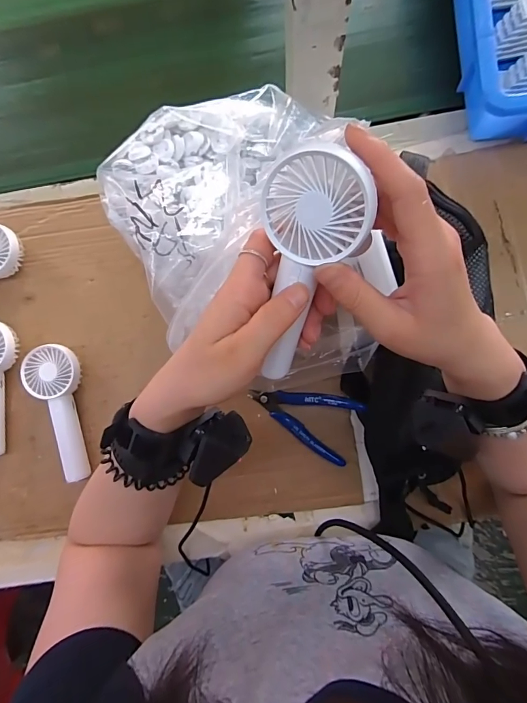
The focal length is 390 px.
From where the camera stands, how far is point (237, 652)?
23.8 cm

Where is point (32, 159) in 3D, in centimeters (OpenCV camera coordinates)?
(-29.5, -24.4, 49.8)

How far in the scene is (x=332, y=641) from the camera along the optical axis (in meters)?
0.245

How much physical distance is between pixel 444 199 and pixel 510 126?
0.484 feet

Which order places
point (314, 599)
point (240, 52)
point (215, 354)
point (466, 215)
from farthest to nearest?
1. point (240, 52)
2. point (466, 215)
3. point (314, 599)
4. point (215, 354)

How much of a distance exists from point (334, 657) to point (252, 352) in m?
0.191

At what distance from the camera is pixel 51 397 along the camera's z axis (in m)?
0.410

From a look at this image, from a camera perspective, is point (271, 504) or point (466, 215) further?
point (271, 504)

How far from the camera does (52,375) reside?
0.412 meters

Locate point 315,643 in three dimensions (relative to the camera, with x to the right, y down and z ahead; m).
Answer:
(0.032, 0.180, 0.241)

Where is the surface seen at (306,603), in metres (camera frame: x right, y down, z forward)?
(0.029, 0.170, 0.264)

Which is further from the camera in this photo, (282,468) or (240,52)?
(240,52)

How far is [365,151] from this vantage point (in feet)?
0.607

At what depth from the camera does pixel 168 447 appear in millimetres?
280

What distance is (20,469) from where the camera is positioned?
0.425m

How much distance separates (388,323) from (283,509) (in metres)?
0.271

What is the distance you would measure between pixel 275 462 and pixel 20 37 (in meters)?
0.620

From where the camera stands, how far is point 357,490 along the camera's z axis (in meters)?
0.407

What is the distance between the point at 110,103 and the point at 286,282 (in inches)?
17.38

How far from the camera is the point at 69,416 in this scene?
41.8cm

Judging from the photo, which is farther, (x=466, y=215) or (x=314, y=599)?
(x=466, y=215)

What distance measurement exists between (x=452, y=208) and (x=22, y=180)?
1.652ft

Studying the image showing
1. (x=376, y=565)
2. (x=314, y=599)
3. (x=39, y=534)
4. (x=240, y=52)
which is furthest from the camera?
(x=240, y=52)
